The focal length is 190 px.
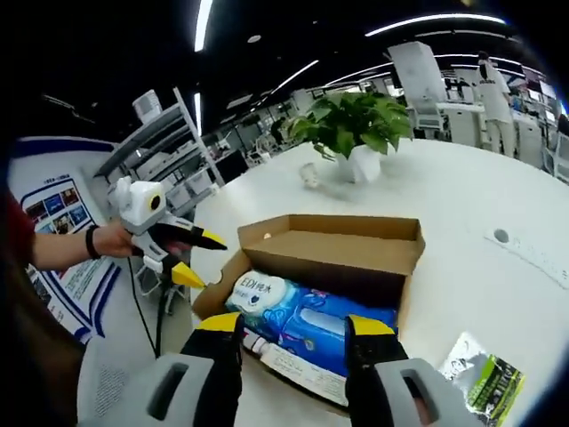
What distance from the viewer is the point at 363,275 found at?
0.21 metres

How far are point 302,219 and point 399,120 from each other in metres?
0.40

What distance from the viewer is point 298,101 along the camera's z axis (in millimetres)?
5242

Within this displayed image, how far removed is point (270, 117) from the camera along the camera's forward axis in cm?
547.2

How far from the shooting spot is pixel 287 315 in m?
0.23

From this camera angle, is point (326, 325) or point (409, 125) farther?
point (409, 125)

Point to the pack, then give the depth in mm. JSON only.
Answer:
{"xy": [298, 315], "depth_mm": 224}

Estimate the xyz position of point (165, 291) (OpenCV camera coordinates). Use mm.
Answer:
(-1406, 674, 1629)

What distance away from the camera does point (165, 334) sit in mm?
1268

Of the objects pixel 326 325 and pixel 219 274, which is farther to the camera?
pixel 219 274

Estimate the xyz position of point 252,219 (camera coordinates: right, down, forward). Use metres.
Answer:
(-0.148, -0.038, 0.664)

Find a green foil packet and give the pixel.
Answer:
[484,378]

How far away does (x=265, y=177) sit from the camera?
3.602ft

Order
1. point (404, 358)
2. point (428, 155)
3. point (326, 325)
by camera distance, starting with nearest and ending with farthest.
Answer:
point (404, 358) → point (326, 325) → point (428, 155)

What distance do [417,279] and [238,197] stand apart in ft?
3.00

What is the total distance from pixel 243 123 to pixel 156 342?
624.1 centimetres

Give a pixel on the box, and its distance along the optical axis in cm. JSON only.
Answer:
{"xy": [341, 245], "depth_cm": 30.6}

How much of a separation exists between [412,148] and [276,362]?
919mm

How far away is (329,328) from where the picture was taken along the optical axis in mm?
189

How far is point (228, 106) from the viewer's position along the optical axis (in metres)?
4.64
